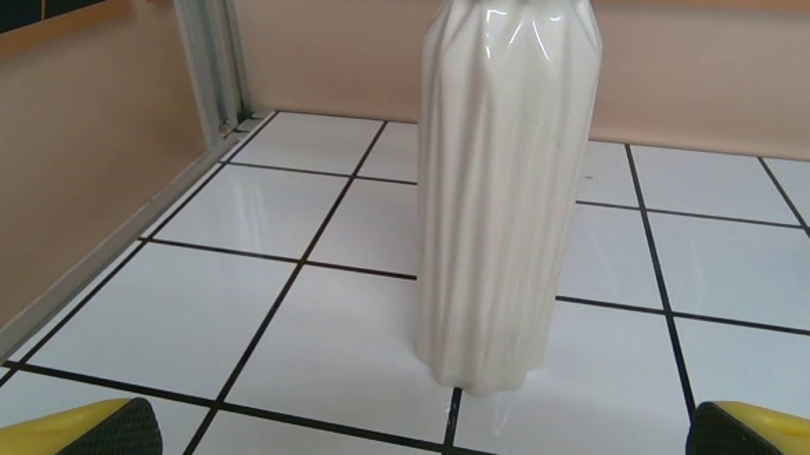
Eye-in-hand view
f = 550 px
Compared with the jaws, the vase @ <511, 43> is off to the right.
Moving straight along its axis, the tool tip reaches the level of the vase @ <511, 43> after 0.092 m.
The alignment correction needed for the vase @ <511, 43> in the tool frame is 0.025 m right and 0.050 m up.
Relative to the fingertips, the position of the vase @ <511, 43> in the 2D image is higher.
